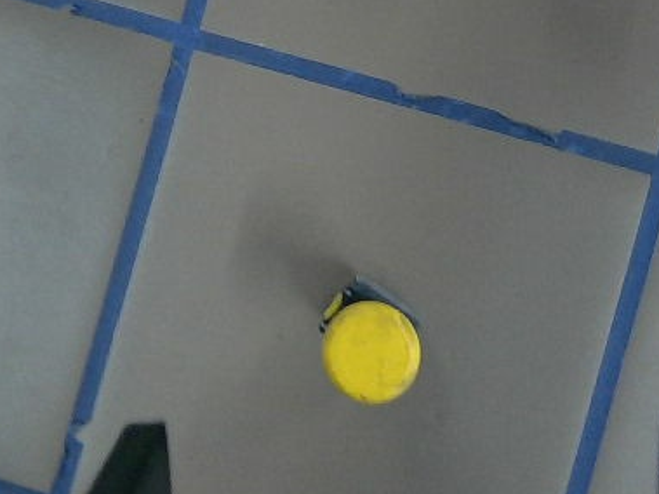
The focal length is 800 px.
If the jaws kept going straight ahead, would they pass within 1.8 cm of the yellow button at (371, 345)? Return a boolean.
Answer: false
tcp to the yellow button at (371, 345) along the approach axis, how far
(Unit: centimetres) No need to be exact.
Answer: 15 cm
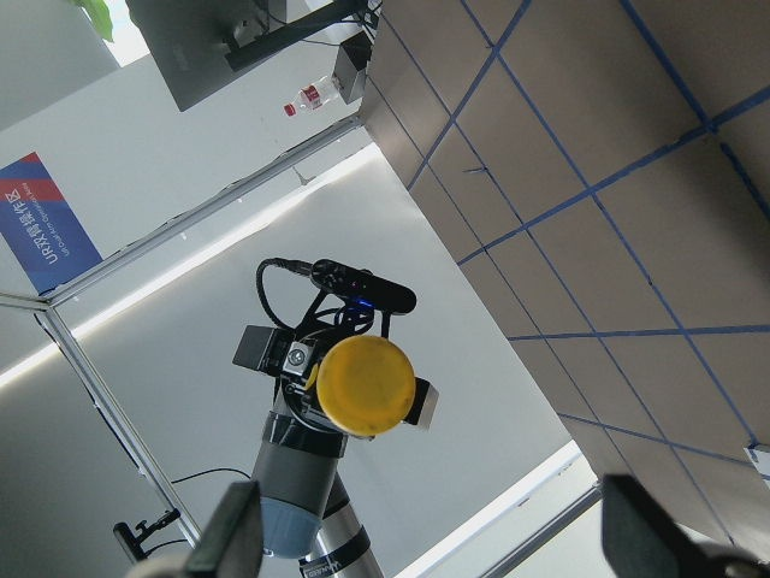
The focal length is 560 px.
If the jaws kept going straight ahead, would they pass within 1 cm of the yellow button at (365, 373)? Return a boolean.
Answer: false
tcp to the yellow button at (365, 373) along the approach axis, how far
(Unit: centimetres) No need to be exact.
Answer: 7 cm
